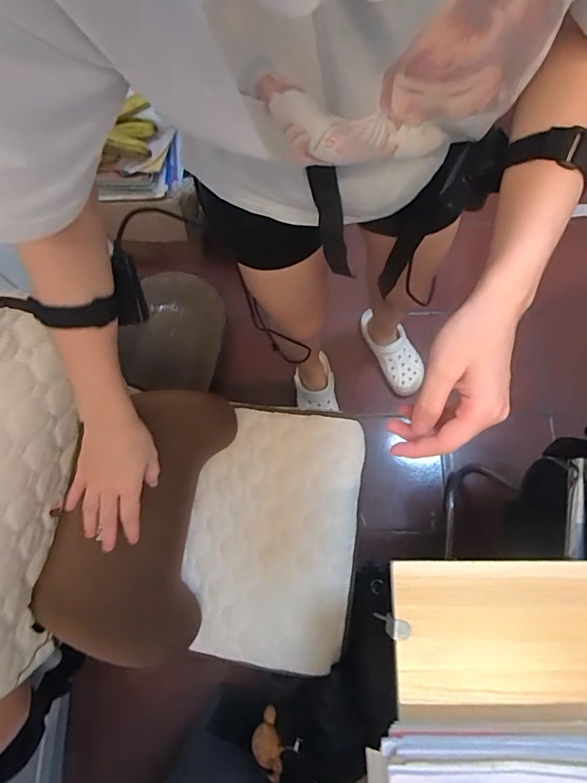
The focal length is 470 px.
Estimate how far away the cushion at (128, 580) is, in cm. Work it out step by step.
Opposite edges: (157, 391), (107, 663)
Physical size ≈ 40.6 cm
Apparent size = sqrt((157 - 107)^2 + (663 - 391)^2) = 277 px
Depth = focal length * physical size / apparent size = 470 * 40.6 / 277 = 68.9 cm
